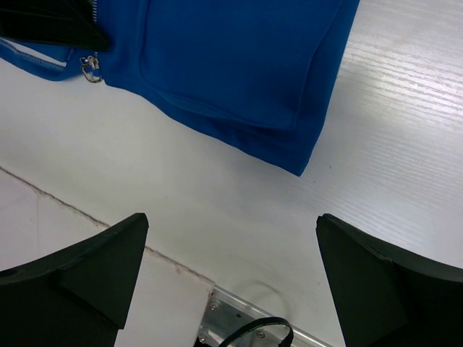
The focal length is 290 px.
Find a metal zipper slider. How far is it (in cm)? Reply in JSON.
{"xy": [89, 64], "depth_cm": 30.1}
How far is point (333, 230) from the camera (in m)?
0.125
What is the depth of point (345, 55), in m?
0.225
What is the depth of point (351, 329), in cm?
10.7
